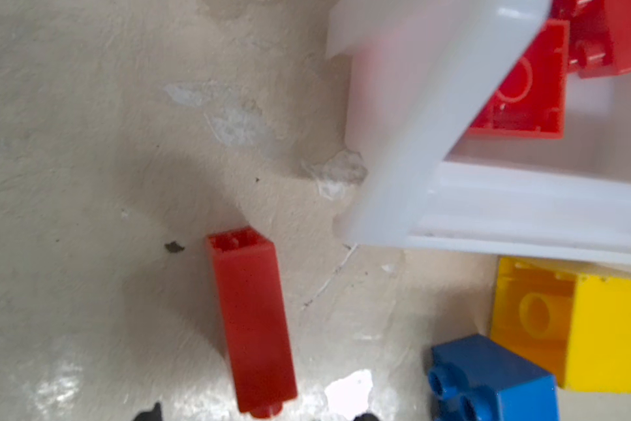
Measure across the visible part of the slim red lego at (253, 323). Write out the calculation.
Physical size ≈ 1.6 cm
Edge pixels: (223, 329), (286, 317)
Size in pixels = √((286 − 223)² + (329 − 317)²) = 64 px
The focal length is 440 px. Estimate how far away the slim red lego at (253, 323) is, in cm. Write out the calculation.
Depth = focal length × physical size ÷ size in pixels = 440 × 1.6 ÷ 64 = 11.0 cm
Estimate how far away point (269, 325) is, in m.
0.109
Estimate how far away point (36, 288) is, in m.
0.127
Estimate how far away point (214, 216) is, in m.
0.136
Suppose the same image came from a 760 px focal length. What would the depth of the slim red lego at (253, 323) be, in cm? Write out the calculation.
Depth = focal length × physical size ÷ size in pixels = 760 × 1.6 ÷ 64 = 19.0 cm
